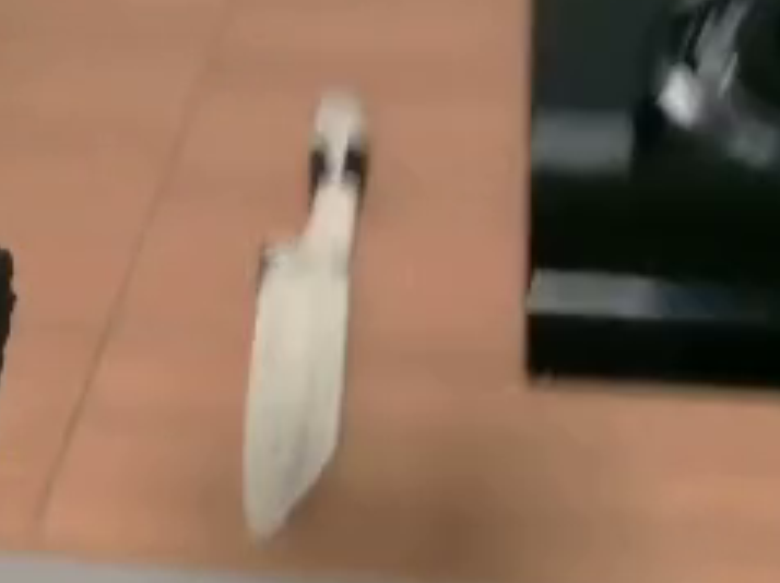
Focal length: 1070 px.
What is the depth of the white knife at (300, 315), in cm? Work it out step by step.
True span ~ 4.4 cm
Endpoints: (256, 311), (347, 321)
Span in pixels = sqrt((347 - 256)**2 + (321 - 311)**2) = 92 px
Distance = focal length * true span / span in pixels = 1070 * 4.4 / 92 = 51.2 cm
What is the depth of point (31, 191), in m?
0.594
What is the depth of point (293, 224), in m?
0.565
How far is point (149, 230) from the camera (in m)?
0.565
